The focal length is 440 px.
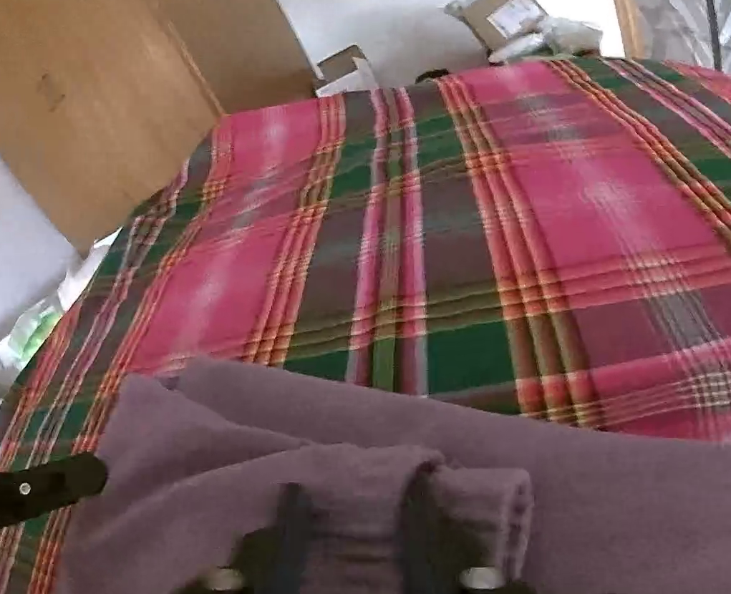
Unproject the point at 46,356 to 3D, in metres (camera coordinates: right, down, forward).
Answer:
(-0.327, 0.045, 0.363)

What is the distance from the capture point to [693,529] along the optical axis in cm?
8.1

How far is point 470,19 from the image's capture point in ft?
3.206

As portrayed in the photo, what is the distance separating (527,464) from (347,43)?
139.8 cm

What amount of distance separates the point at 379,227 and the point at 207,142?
0.355 metres

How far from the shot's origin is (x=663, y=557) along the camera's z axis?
0.262ft

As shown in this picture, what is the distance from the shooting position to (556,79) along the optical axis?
0.388m

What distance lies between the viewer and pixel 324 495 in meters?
0.112

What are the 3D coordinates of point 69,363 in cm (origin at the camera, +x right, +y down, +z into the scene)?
(-27.5, 5.0, 34.1)

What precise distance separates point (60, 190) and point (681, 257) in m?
1.448

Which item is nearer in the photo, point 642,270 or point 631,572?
point 631,572

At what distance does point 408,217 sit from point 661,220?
15.4 centimetres

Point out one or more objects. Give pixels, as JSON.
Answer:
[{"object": "stretchy ruffled band", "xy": [358, 522]}]

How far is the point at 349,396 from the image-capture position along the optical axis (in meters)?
0.161

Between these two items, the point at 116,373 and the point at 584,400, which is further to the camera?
the point at 116,373

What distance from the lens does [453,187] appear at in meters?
0.287

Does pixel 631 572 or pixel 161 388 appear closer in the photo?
pixel 631 572

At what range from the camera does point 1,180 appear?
1.025 m
